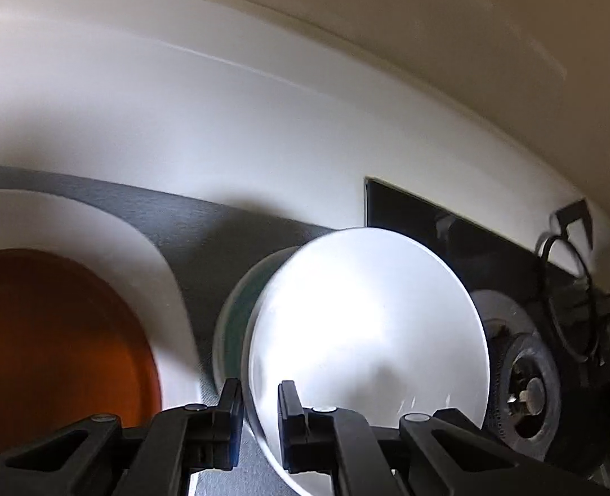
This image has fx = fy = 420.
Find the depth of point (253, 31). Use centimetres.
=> Around 31cm
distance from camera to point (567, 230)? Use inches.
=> Around 20in
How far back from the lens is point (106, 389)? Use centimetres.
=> Around 19cm
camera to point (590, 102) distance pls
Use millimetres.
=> Around 346mm
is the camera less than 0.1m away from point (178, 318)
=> No
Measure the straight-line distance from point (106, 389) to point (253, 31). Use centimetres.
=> Around 28cm
